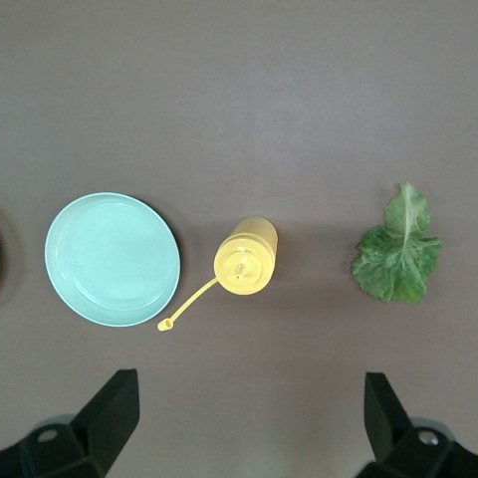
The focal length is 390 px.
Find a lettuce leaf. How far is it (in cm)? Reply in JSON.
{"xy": [394, 263], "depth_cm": 53.9}
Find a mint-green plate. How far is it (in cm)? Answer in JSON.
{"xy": [112, 253], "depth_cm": 56.9}
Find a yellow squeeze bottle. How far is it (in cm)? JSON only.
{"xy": [246, 256], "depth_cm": 38.7}
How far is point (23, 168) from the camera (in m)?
0.556
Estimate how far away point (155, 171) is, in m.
0.548
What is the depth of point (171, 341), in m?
0.598
